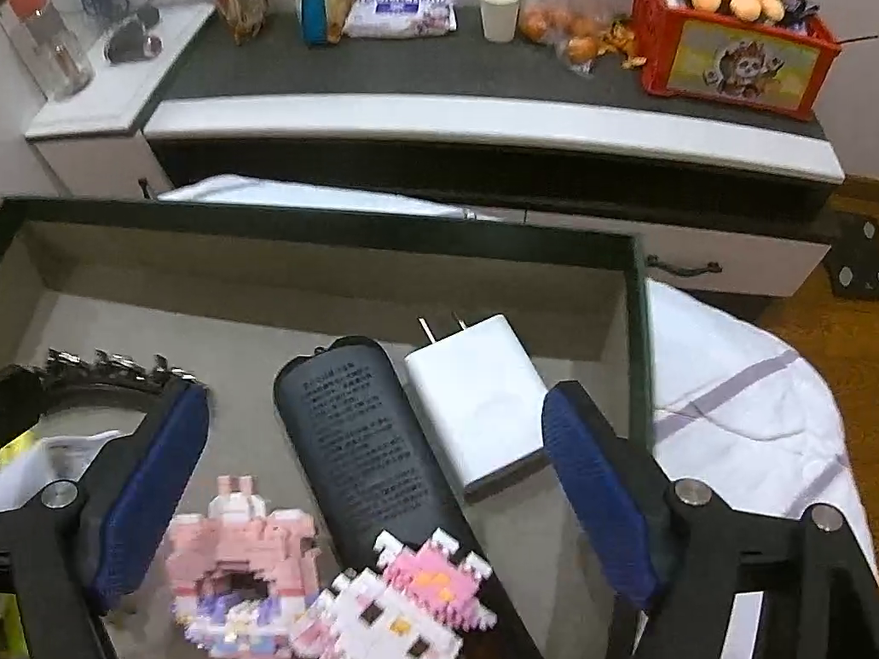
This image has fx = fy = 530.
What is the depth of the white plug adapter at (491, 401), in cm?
17.2
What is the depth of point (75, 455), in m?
0.148
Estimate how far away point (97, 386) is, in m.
0.201
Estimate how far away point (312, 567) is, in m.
0.138
